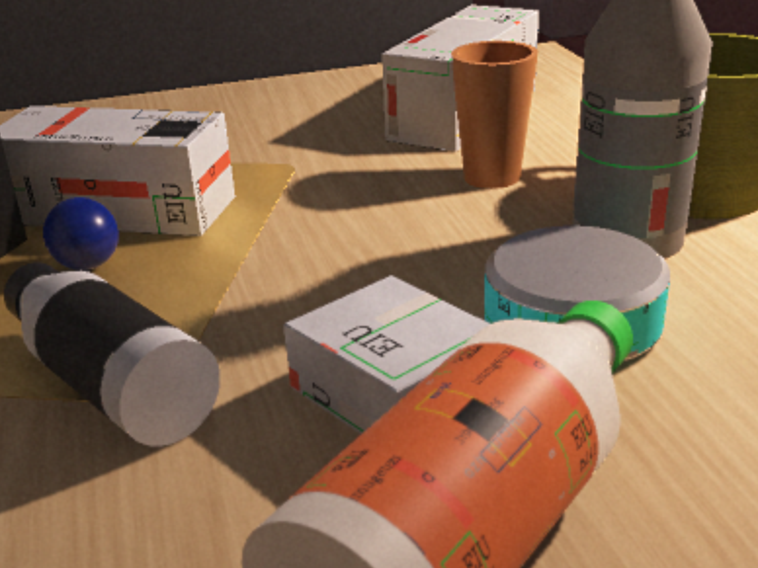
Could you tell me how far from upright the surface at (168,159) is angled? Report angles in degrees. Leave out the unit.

0

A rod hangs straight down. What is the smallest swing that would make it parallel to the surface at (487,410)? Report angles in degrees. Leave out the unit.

73

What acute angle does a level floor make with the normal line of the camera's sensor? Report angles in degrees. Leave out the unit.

28

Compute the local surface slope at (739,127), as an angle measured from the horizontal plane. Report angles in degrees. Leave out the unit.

89

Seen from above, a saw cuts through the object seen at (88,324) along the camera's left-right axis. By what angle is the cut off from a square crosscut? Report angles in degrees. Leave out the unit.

41

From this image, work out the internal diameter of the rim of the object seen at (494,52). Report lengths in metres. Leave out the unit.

0.044

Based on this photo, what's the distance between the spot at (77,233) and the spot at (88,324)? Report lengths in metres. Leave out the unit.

0.133

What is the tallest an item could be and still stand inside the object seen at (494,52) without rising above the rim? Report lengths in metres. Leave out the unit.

0.075

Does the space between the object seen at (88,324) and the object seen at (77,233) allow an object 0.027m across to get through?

Yes.

